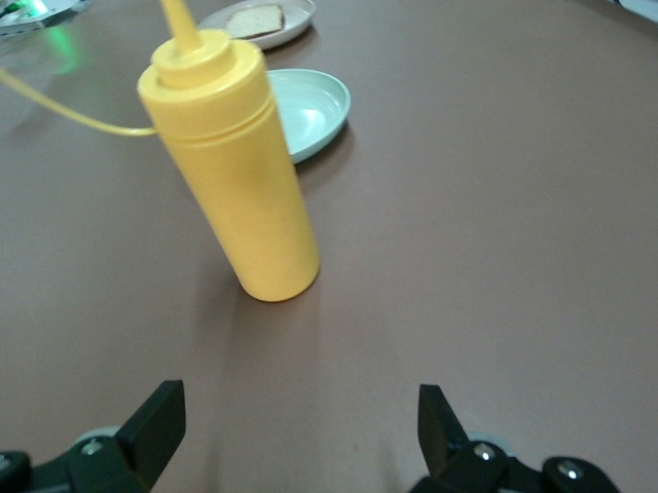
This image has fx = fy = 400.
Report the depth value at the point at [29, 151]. That's 0.506 meters.
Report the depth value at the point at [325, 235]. That's 0.328 meters.
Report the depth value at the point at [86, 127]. That's 0.526 meters.
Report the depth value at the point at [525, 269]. That's 0.277 meters.
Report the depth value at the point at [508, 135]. That's 0.381 meters.
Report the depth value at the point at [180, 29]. That's 0.172 meters.
